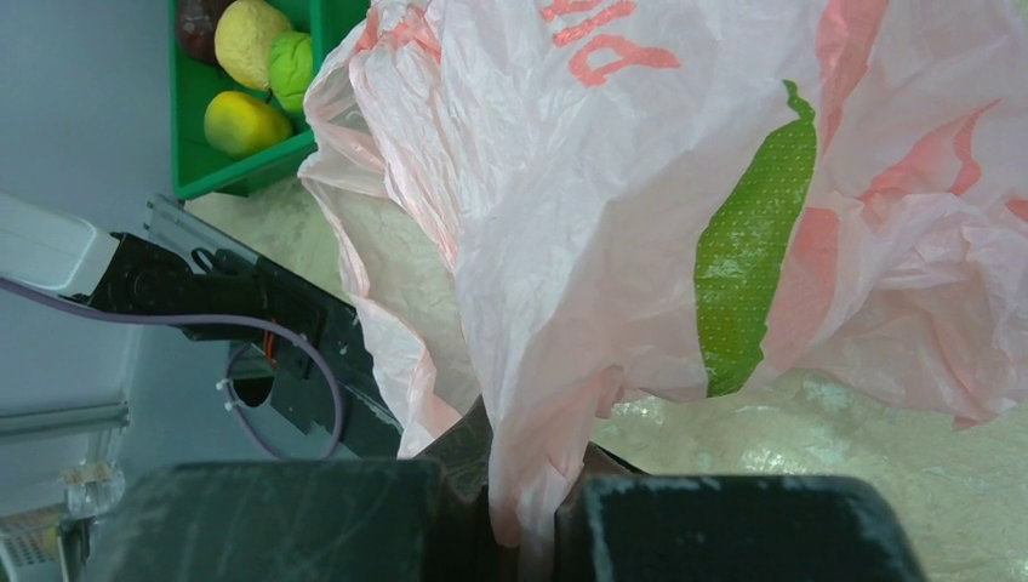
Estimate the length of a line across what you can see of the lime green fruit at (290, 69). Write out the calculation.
Real size ≈ 6.3 cm
Endpoints: (290, 32), (290, 112)
Apparent size = 112 − 32 = 80 px
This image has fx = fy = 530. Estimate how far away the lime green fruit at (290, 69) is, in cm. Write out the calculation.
Depth = focal length × real size / apparent size = 530 × 6.3 / 80 = 41.7 cm
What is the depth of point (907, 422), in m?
0.243
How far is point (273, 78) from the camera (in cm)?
43.4
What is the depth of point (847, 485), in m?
0.033
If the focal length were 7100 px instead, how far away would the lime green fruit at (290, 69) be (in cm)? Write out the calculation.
Depth = focal length × real size / apparent size = 7100 × 6.3 / 80 = 559.1 cm
